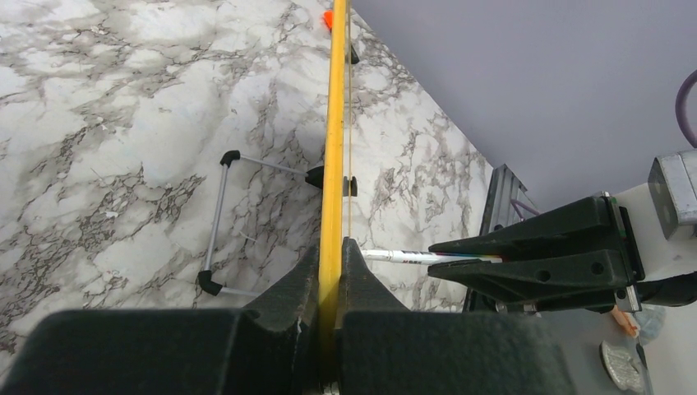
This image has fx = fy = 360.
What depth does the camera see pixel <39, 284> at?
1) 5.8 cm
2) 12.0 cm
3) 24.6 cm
3
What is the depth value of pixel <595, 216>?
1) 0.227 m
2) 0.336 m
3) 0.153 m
1
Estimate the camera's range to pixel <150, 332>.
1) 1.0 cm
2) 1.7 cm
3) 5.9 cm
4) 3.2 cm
4
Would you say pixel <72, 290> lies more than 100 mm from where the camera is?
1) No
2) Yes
2
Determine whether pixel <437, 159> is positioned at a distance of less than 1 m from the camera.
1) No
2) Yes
2
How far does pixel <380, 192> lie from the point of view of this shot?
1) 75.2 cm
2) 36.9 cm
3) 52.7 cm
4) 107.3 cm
3
